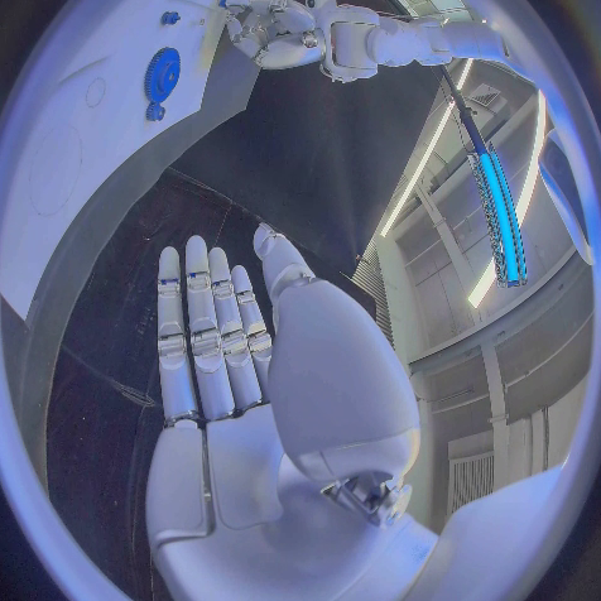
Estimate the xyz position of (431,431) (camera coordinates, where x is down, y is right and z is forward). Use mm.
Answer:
(1250, 1576, 1469)

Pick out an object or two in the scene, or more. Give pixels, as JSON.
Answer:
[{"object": "gear", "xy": [162, 76]}]

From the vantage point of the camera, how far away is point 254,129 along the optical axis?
68.3 cm

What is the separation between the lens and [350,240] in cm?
118.3

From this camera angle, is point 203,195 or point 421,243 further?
point 421,243

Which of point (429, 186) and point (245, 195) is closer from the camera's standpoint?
point (245, 195)

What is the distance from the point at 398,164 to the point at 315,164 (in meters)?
0.69

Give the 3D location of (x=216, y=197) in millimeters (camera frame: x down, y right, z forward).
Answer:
(-451, -455, 798)

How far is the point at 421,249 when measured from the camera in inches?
97.75

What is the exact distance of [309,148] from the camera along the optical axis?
812 millimetres

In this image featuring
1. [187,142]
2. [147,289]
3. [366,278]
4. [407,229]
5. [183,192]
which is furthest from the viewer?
[407,229]

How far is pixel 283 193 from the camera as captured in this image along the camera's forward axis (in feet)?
2.92

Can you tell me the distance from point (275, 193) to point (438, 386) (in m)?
2.63

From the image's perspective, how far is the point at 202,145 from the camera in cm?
63.8

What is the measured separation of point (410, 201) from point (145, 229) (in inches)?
146.76

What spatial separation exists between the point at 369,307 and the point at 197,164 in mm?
1245

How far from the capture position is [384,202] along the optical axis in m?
1.12

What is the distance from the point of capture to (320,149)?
0.83 metres
